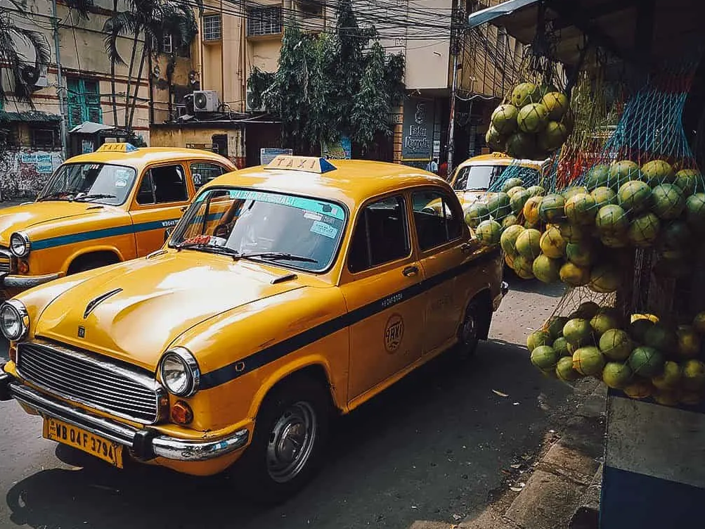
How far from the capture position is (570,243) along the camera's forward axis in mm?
2241

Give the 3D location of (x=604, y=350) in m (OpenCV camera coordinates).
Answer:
(0.93, 0.32, 2.26)

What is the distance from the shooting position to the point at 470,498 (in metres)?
3.73

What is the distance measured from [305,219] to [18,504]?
99.0 inches

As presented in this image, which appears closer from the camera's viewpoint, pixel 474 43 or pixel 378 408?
pixel 378 408

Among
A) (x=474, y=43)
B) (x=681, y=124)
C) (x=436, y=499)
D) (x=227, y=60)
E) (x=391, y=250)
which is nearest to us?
(x=681, y=124)

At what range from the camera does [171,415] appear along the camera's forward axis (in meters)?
3.02

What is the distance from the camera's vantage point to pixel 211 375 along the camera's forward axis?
2.96 m

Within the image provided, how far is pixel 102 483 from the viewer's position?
3.65 m

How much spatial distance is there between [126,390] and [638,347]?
2434mm

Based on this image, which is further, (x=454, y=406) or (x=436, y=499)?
(x=454, y=406)

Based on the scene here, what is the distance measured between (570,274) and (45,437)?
3092mm

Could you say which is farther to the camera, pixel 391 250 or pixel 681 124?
pixel 391 250

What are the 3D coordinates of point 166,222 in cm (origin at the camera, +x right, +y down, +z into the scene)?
(-221, -49, 708)

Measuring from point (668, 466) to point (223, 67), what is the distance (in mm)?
25154

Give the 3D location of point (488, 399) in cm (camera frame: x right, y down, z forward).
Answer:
(118, 117, 524)

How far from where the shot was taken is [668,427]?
2.40 metres

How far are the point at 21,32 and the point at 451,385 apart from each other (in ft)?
68.9

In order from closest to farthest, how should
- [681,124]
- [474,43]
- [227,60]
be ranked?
[681,124] → [474,43] → [227,60]

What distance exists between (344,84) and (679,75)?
694 inches

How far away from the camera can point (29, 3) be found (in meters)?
21.4

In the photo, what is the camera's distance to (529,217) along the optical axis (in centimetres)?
245

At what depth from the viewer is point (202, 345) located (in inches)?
118
